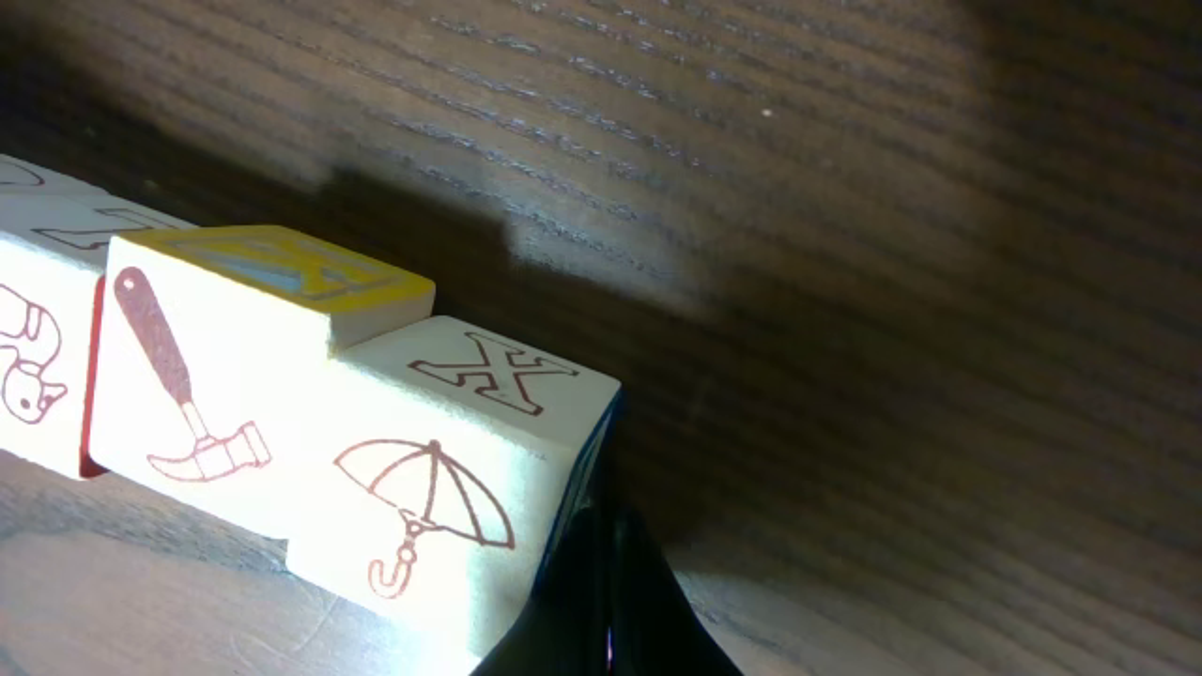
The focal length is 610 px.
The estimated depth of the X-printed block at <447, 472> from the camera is 6.9 centimetres.
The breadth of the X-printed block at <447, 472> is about 3.0 centimetres.
